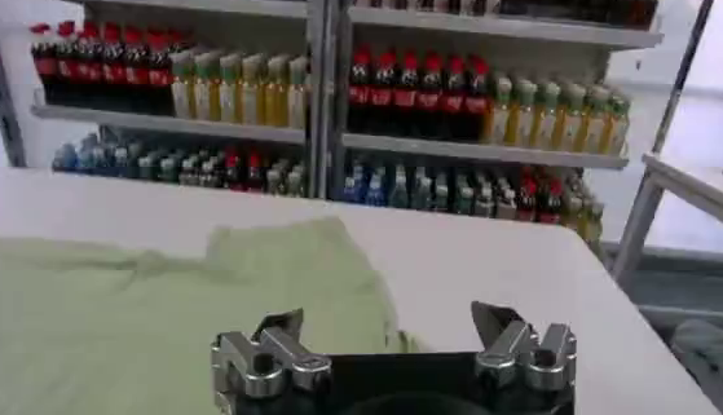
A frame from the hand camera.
Q: How far is the shirt at pixel (x=129, y=330) from where the picture was taken?
A: 36.9 cm.
Q: Using depth, how far is the spot at (x=128, y=223) from the shirt at pixel (x=129, y=330)?
A: 22.9 cm.
Q: depth of the spot at (x=102, y=365)
A: 33.1 cm.
Q: Distance between the spot at (x=185, y=184) and the spot at (x=634, y=155) please
A: 176.5 cm.
Q: what is distance of the spot at (x=128, y=223) to the camera
A: 55.8 cm.
Q: Of the spot at (x=228, y=65) and the spot at (x=634, y=155), which one is farther from the camera?
A: The spot at (x=634, y=155).
Q: Is the distance from the camera to the spot at (x=366, y=340) greater than the distance to the spot at (x=185, y=184)? Answer yes or no.
A: No.
